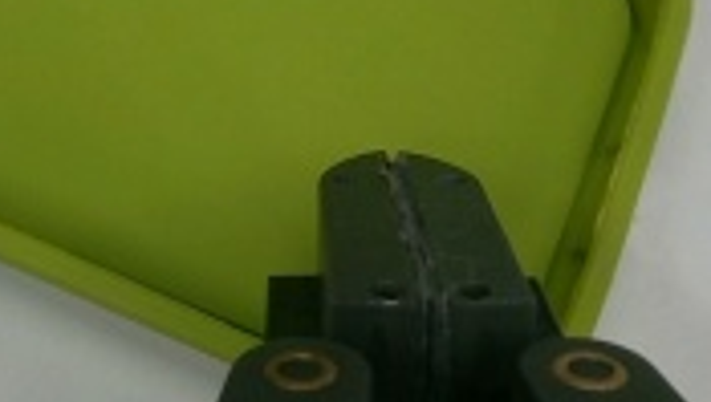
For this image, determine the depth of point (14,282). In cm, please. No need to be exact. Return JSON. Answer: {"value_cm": 12}
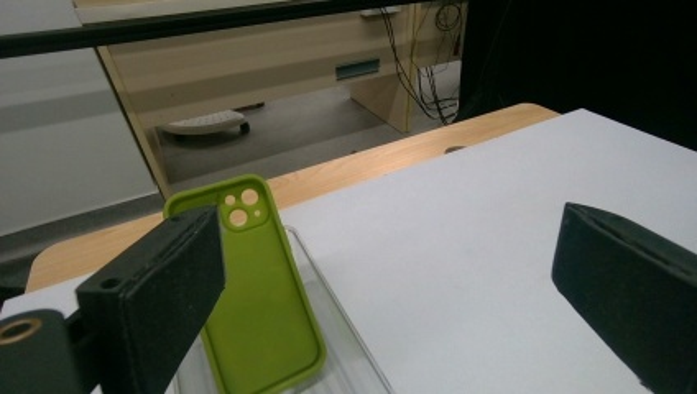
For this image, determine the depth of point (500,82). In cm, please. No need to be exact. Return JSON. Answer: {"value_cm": 141}
